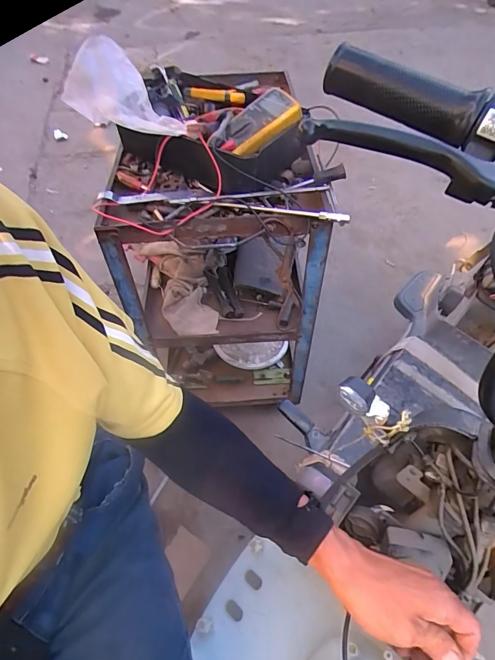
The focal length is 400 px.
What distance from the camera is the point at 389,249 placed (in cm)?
159.1

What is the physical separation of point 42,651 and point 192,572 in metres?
0.656

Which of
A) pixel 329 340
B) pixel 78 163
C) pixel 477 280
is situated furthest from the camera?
pixel 78 163

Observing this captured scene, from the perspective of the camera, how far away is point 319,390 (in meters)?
1.253

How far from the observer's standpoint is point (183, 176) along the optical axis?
73.7 cm

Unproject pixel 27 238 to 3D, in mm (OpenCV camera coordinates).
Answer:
(-148, -61, 266)

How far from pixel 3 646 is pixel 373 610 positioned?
366 mm

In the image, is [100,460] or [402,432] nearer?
[402,432]

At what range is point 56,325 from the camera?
28.7cm

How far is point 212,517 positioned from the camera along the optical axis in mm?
1061

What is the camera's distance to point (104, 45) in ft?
2.208

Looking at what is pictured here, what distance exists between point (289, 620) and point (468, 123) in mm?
572

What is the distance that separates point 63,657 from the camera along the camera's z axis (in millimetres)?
418

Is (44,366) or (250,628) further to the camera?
(250,628)

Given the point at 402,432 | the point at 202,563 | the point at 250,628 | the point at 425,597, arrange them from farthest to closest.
the point at 202,563 > the point at 250,628 > the point at 402,432 > the point at 425,597

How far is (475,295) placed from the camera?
91.7 centimetres

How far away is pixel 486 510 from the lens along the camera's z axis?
41.9cm

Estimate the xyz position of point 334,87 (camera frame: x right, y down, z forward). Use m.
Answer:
(0.067, -0.186, 0.305)

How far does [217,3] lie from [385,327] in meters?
2.065

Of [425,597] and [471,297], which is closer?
[425,597]

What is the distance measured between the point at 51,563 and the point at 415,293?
1077 mm

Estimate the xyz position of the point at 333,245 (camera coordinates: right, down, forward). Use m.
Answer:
(0.357, -0.348, 1.644)

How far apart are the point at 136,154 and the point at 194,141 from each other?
0.528ft
